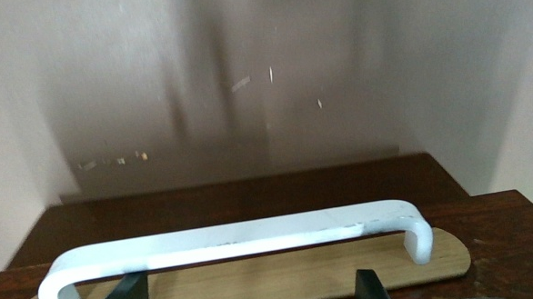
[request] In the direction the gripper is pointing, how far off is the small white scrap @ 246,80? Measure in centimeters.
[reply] 11.3 cm.
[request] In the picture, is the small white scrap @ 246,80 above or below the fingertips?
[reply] Above.
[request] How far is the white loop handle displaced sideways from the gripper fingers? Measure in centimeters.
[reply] 3.3 cm left.
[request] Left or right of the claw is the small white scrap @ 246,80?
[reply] Left.
